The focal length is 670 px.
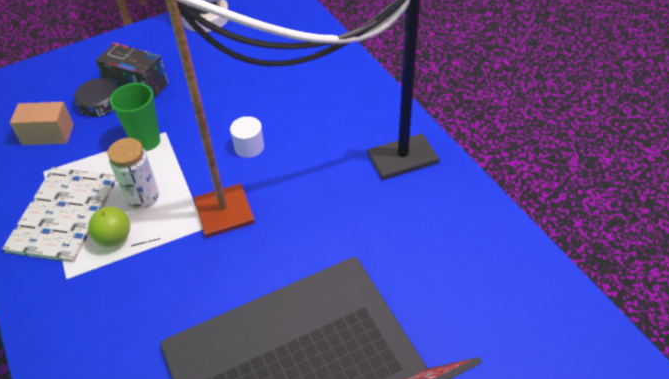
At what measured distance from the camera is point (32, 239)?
112.2 centimetres

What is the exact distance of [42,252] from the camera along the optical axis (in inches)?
43.47

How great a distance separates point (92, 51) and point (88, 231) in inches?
20.24

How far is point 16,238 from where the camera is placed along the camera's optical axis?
3.689ft

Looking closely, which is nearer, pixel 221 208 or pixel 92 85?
pixel 221 208

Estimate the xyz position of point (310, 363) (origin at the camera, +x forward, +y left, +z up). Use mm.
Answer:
(963, 34, -248)

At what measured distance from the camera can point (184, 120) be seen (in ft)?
4.309

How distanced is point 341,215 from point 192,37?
60.8 cm

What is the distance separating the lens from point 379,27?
98.0cm

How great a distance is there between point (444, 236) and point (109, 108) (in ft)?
2.310

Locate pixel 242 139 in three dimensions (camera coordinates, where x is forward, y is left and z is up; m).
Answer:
(1.207, 0.166, 0.090)

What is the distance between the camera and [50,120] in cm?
123.6

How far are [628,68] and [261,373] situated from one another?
1876mm

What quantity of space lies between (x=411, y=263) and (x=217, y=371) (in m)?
0.345

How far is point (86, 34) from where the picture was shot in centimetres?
253.6

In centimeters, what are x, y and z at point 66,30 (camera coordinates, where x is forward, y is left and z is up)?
(255.7, 103.4, 61.3)

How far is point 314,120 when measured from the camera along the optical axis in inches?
51.24

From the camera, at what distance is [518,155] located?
2.063 meters

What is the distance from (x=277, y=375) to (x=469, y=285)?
32.8 centimetres
